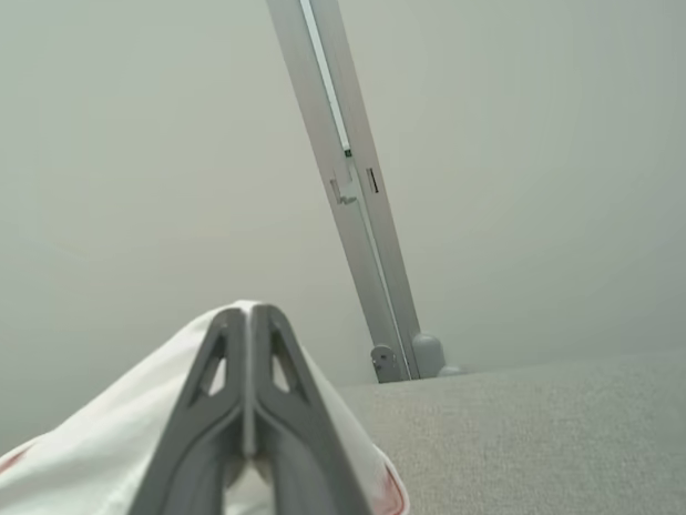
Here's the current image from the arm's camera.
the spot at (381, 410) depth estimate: 0.489 metres
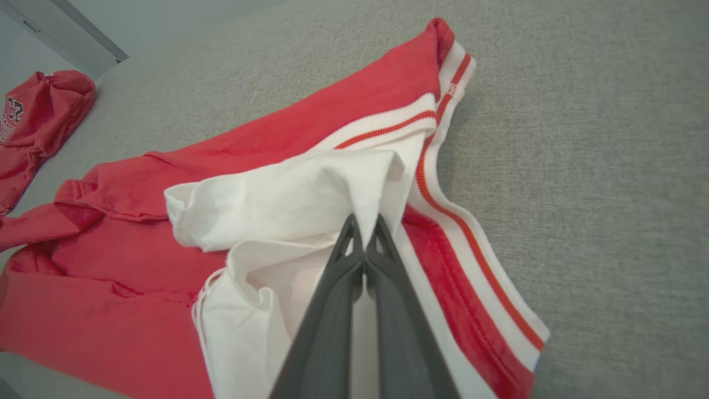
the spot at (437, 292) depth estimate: 0.111 metres
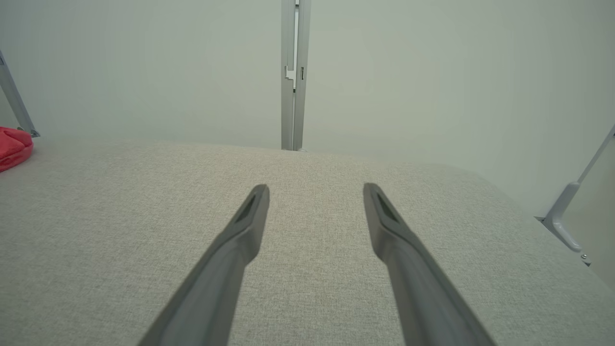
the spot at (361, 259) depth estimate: 0.256 metres
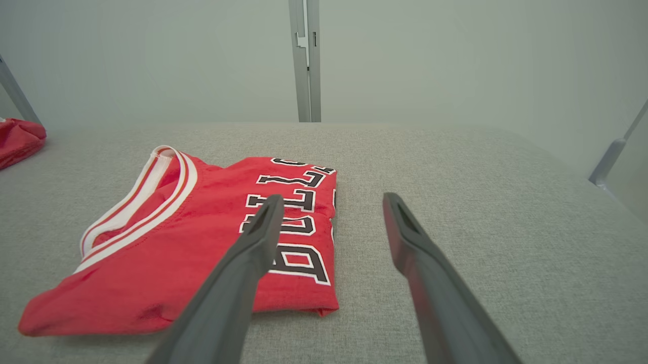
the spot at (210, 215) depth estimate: 0.220 metres
